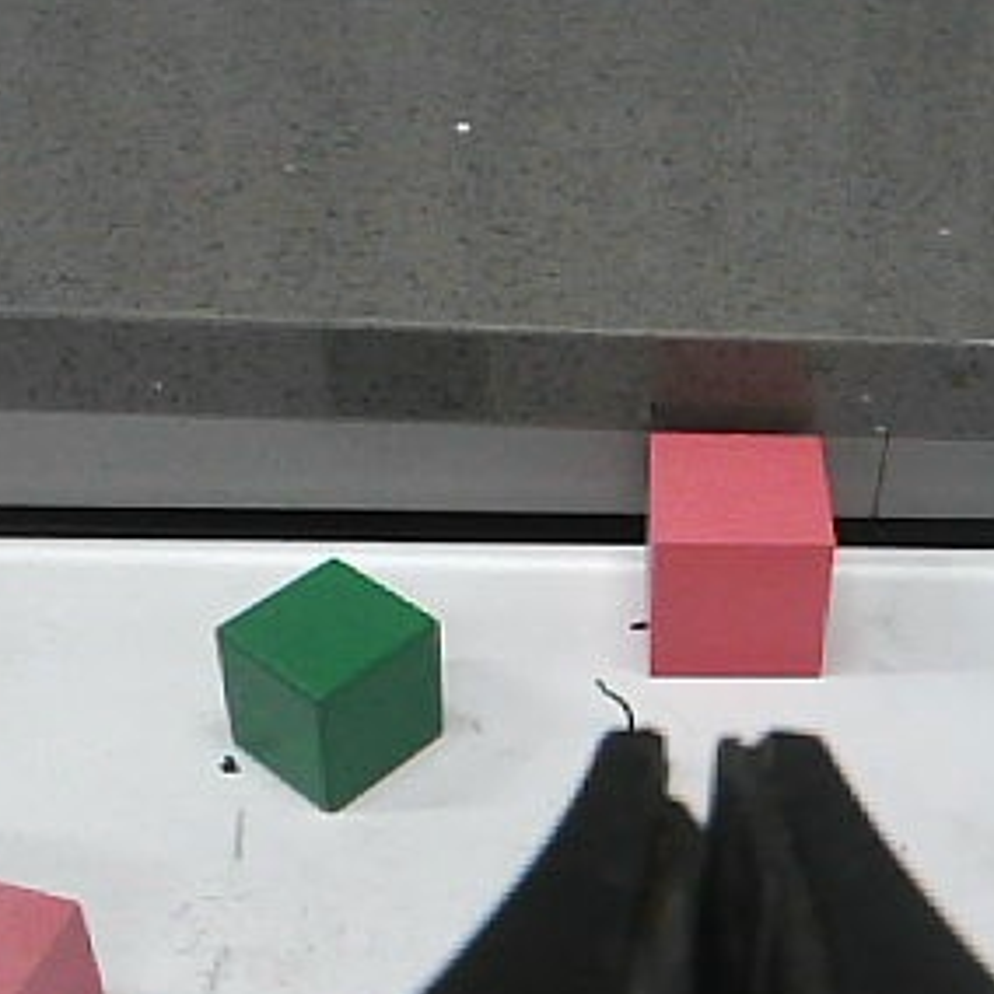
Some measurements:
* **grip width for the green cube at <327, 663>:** 7.1cm
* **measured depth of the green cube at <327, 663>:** 50.9cm
